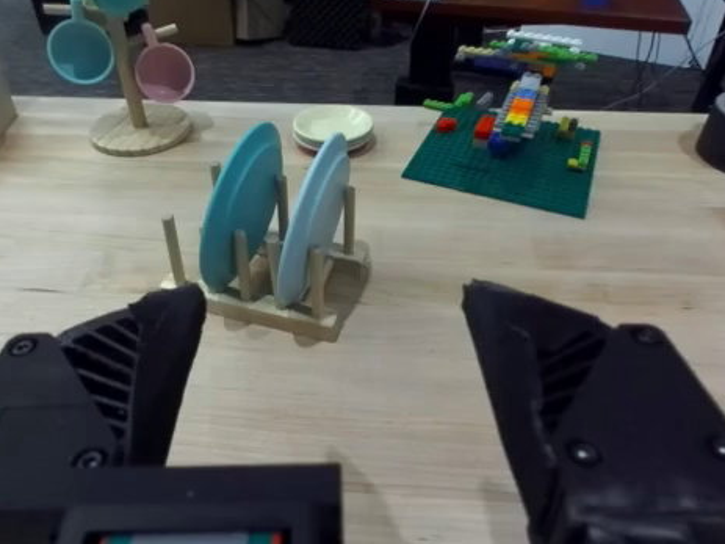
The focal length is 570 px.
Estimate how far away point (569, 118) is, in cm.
57.8
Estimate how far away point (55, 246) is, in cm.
45.1
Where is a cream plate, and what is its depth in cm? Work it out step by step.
Location: (326, 119)
Endpoints: (293, 130), (370, 117)
Size in pixels = √((370 − 293)² + (130 − 117)²) = 78 px
Actual size ≈ 7.9 cm
Depth = focal length × actual size ÷ size in pixels = 570 × 7.9 ÷ 78 = 57.7 cm
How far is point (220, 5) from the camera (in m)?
3.01
